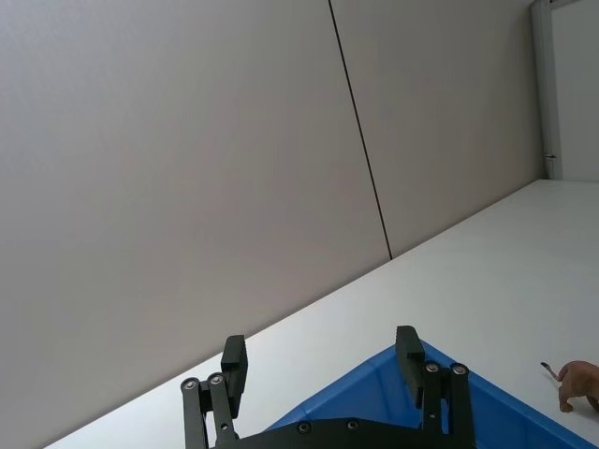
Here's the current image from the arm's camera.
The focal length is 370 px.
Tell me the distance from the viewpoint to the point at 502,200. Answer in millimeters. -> 752 millimeters.
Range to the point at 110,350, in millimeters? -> About 460 millimeters.
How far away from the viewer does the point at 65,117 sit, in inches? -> Roughly 16.3 inches.
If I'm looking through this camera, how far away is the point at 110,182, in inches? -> About 17.3 inches from the camera.
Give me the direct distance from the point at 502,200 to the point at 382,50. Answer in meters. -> Looks like 0.404 meters.
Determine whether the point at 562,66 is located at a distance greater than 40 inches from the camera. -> no
